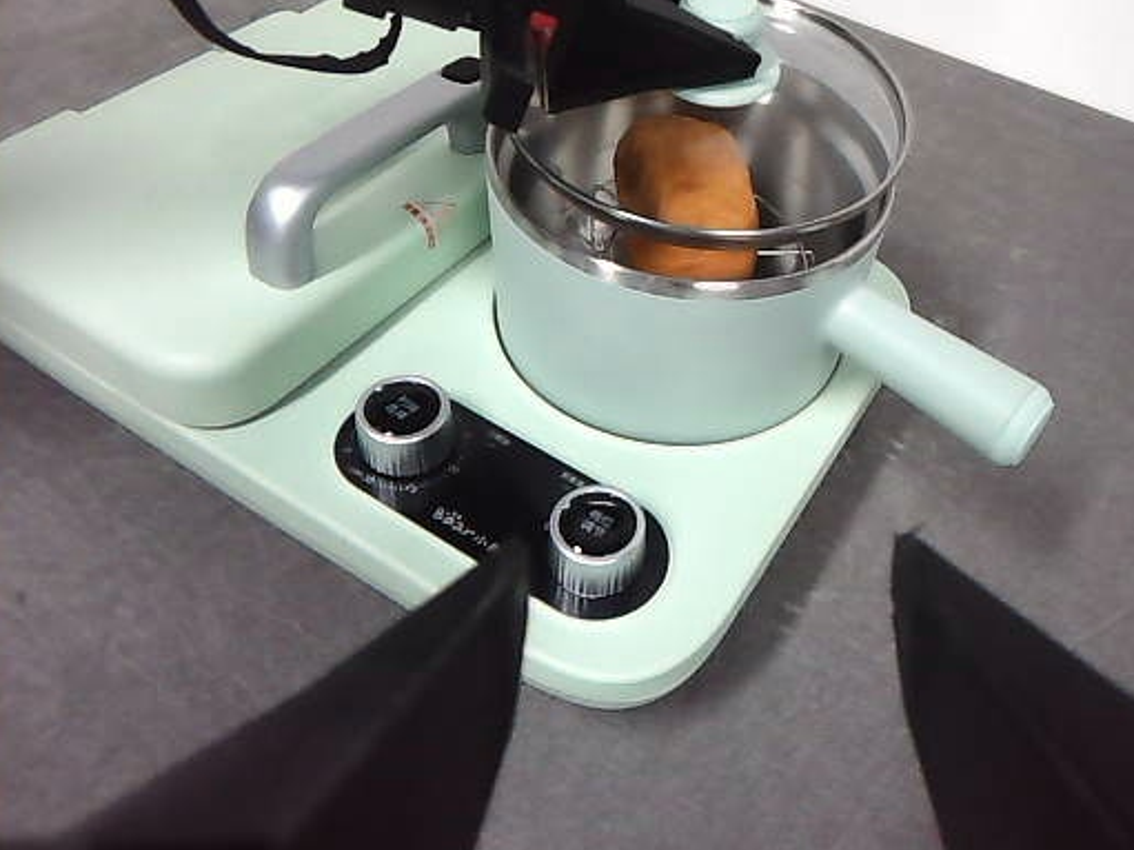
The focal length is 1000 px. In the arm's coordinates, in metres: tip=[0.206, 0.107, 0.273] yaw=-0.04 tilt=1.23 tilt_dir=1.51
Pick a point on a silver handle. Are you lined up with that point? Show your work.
Silver handle: at (302, 180)
Going straight down, the gripper lands: below the picture
Gap right in the picture ≈ -0.143 m
Gap up in the picture ≈ 0.237 m
Picture right, in the arm's axes = (cos(yaw), sin(yaw)) = (cos(-0.04), sin(-0.04)) = (0.999, -0.040)
Picture up, in the arm's axes = (-sin(yaw), cos(yaw)) = (0.040, 0.999)
Move = gap right × picture right + gap up × picture up = -0.143 × (0.999, -0.040) + 0.237 × (0.040, 0.999) = (-0.133, 0.242) m
Target = tip + move = (0.206, 0.107) + (-0.133, 0.242) = (0.073, 0.349) m
Length of the move = √((-0.133)² + 0.242²) = 0.276 m
Lined up (within 0.02 m)? 0.276 ≥ 0.02, so no
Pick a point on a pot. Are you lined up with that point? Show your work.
Pot: at (657, 358)
Going straight down, the gripper lands: below the picture
Gap right in the picture ≈ -0.010 m
Gap up in the picture ≈ 0.193 m
Picture right, in the arm's axes = (cos(yaw), sin(yaw)) = (cos(-0.04), sin(-0.04)) = (0.999, -0.040)
Picture up, in the arm's axes = (-sin(yaw), cos(yaw)) = (0.040, 0.999)
Move = gap right × picture right + gap up × picture up = -0.010 × (0.999, -0.040) + 0.193 × (0.040, 0.999) = (-0.002, 0.193) m
Target = tip + move = (0.206, 0.107) + (-0.002, 0.193) = (0.204, 0.300) m
Length of the move = √((-0.002)² + 0.193²) = 0.193 m
Lined up (within 0.02 m)? 0.193 ≥ 0.02, so no
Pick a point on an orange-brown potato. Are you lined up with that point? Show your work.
Orange-brown potato: at (682, 169)
Going straight down, the gripper lands: below the picture
Gap right in the picture ≈ -0.005 m
Gap up in the picture ≈ 0.250 m
Picture right, in the arm's axes = (cos(yaw), sin(yaw)) = (cos(-0.04), sin(-0.04)) = (0.999, -0.040)
Picture up, in the arm's axes = (-sin(yaw), cos(yaw)) = (0.040, 0.999)
Move = gap right × picture right + gap up × picture up = -0.005 × (0.999, -0.040) + 0.250 × (0.040, 0.999) = (0.005, 0.250) m
Target = tip + move = (0.206, 0.107) + (0.005, 0.250) = (0.211, 0.357) m
Length of the move = √(0.005² + 0.250²) = 0.250 m
Lined up (within 0.02 m)? 0.250 ≥ 0.02, so no
